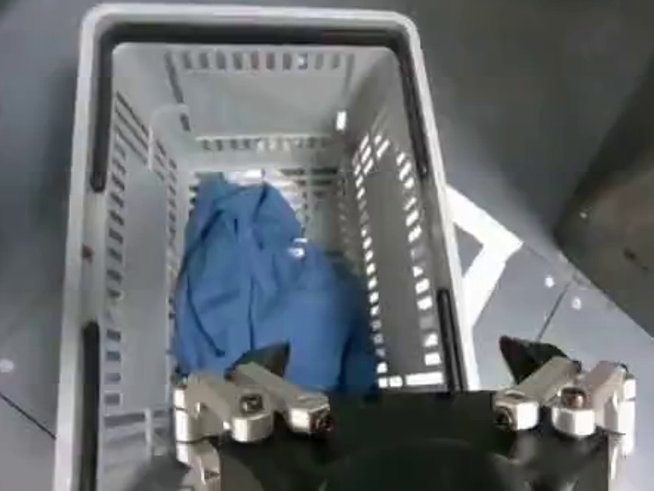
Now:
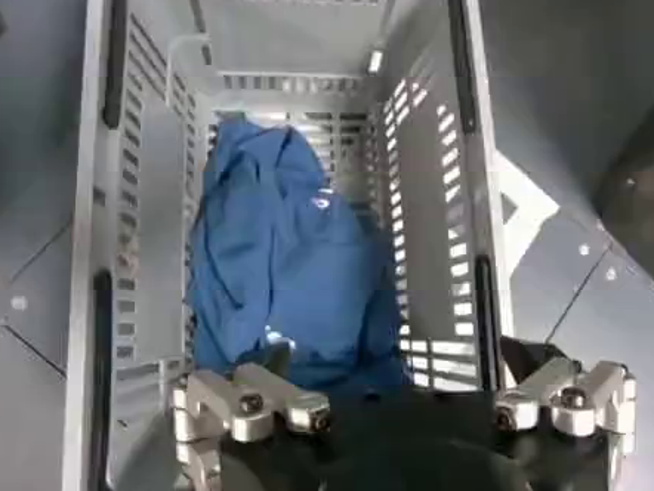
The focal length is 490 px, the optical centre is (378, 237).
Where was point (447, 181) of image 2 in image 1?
[409, 223]
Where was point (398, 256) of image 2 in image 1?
[372, 298]
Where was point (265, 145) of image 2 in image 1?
[243, 202]
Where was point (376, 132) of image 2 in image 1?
[346, 183]
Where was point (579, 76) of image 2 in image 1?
[531, 123]
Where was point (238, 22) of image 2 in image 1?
[213, 93]
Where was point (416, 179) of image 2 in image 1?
[383, 224]
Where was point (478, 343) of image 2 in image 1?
[445, 372]
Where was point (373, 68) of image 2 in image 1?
[339, 126]
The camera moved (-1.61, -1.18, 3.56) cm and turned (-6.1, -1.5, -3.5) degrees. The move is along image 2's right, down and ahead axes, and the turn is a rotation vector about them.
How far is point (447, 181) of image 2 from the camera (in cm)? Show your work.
Same point in image 1: (409, 223)
Lens distortion: small
Corrected for the turn = (409, 223) rotated by (6.1, 1.5, 3.5) degrees = (425, 173)
Disparity in x = 425 - 447 = -22 px
Pixels from centre = 425 - 378 = 47 px
Depth = (focal length · move right - pixels from centre · move ahead) / disparity = (490 · (-1.61) - 47 · 3.56) / (-22) = (-788.9 - 167.32) / (-22) = -956.22 / (-22) = 43.5 cm
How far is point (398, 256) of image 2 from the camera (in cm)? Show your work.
Same point in image 1: (372, 298)
Lens distortion: small
Corrected for the turn = (372, 298) rotated by (6.1, 1.5, 3.5) degrees = (383, 245)
Disparity in x = 383 - 398 = -15 px
Pixels from centre = 383 - 378 = 5 px
Depth = (focal length · move right - pixels from centre · move ahead) / disparity = (490 · (-1.61) - 5 · 3.56) / (-15) = (-788.9 - 17.8) / (-15) = -806.7 / (-15) = 53.8 cm
